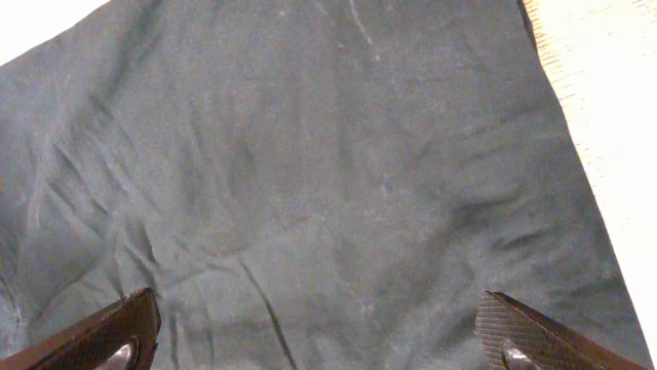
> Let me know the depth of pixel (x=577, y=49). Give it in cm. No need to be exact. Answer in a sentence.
Measured from the camera, pixel (x=577, y=49) is 16 centimeters away.
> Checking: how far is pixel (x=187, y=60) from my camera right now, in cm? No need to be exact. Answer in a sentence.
Relative to the camera, pixel (x=187, y=60) sits at a depth of 22 centimeters.
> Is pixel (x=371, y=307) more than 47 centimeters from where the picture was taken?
No.
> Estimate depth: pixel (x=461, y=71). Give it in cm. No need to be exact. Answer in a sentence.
Pixel (x=461, y=71) lies at roughly 17 centimeters from the camera.
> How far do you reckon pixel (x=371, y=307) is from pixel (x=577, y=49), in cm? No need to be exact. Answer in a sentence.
The distance of pixel (x=371, y=307) from pixel (x=577, y=49) is about 17 centimeters.
